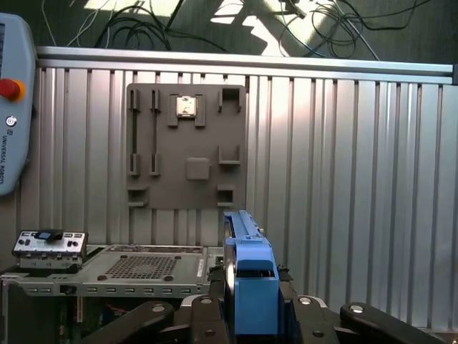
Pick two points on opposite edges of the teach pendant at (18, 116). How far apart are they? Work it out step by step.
Physical size: about 26.7 cm
Opposite edges: (18, 16), (18, 180)
Size in the image = 180 - 16 = 164 px
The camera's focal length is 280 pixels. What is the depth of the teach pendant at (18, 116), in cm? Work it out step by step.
Distance from the camera = focal length * physical size / size in the image = 280 * 26.7 / 164 = 45.6 cm
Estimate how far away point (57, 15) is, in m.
1.318
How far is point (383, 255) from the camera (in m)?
0.519
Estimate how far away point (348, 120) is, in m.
0.512
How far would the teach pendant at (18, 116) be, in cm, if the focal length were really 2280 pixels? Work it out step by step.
Distance from the camera = focal length * physical size / size in the image = 2280 * 26.7 / 164 = 371.2 cm
